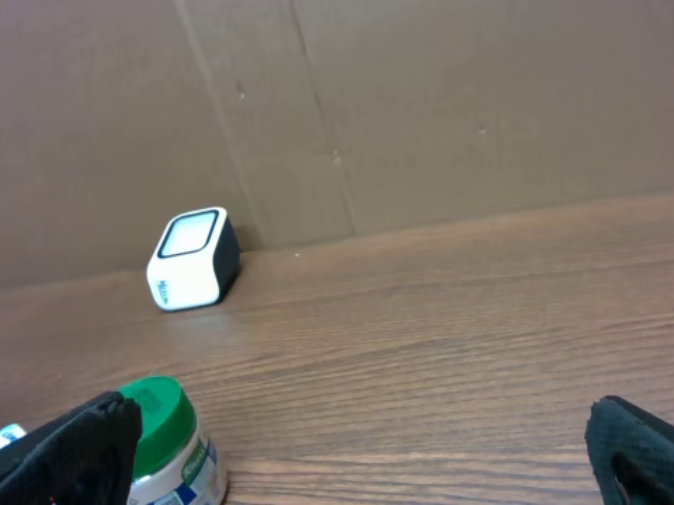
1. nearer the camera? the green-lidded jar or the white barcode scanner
the green-lidded jar
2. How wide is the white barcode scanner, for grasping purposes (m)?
0.116 metres
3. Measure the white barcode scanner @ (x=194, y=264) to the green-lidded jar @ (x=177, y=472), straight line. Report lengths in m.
0.324 metres
